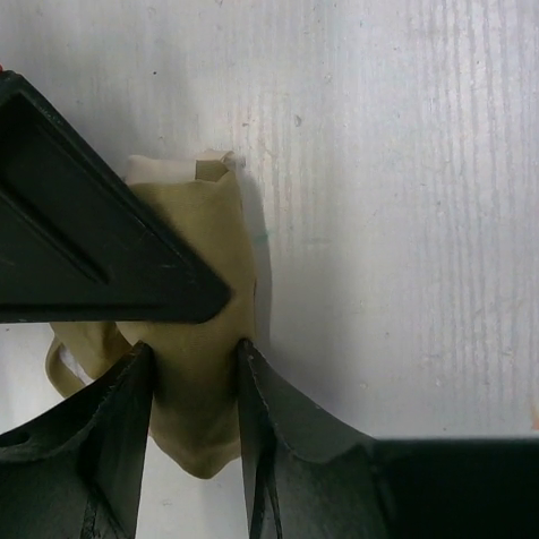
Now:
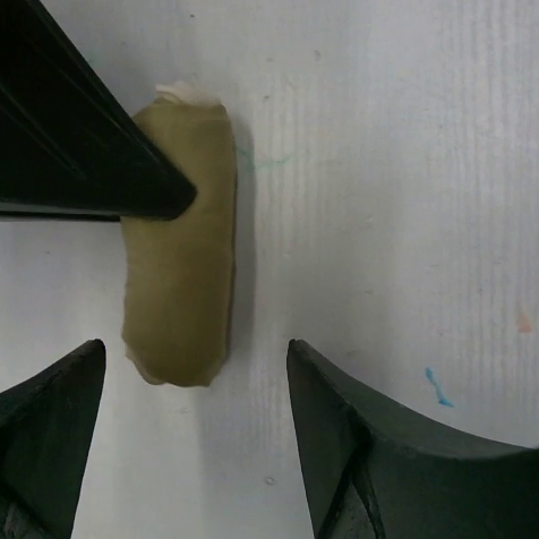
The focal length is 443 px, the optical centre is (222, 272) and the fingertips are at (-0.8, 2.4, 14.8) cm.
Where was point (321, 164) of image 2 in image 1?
[306, 242]
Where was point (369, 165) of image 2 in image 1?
[361, 245]
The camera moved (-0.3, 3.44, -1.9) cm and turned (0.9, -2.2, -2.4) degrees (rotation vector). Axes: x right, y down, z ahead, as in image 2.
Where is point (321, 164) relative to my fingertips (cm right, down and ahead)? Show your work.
In image 1: (306, 242)
Lens distortion: small
Corrected for the turn = (306, 242) rotated by (-0.9, 2.2, 2.4) degrees = (325, 253)
Disparity in y = 253 - 164 = 89 px
Pixels from centre = 253 - 272 = -19 px
Depth = (focal length * move down - pixels from centre * move ahead) / disparity = (443 * 3.44 - (-19) * (-1.9)) / 89 = (1523.92 - 36.1) / 89 = 1487.82 / 89 = 16.7 cm
Right of the camera = (x - centre x) * depth / focal length = (321 - 222) * 16.7 / 443 = 3.7 cm
Down from the camera = (y - centre y) * depth / focal length = (164 - 272) * 16.7 / 443 = -4.1 cm
From the fingertips = (right, down, depth) - fingertips = (3.7, -4.1, 16.7) - (-0.8, 2.4, 14.8) = (4.5, -6.5, 1.9) cm
Would the fingertips close on that exact spot? no
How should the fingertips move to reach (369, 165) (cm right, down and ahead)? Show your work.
In image 1: (361, 245)
Lens distortion: small
Corrected for the turn = (361, 245) rotated by (-0.9, 2.2, 2.4) degrees = (381, 258)
Disparity in y = 258 - 165 = 93 px
Pixels from centre = 258 - 272 = -14 px
Depth = (focal length * move down - pixels from centre * move ahead) / disparity = (443 * 3.44 - (-14) * (-1.9)) / 93 = (1523.92 - 26.6) / 93 = 1497.32 / 93 = 16.1 cm
Right of the camera = (x - centre x) * depth / focal length = (369 - 222) * 16.1 / 443 = 5.3 cm
Down from the camera = (y - centre y) * depth / focal length = (165 - 272) * 16.1 / 443 = -3.9 cm
From the fingertips = (right, down, depth) - fingertips = (5.3, -3.9, 16.1) - (-0.8, 2.4, 14.8) = (6.1, -6.3, 1.3) cm
Would the fingertips close on that exact spot? no
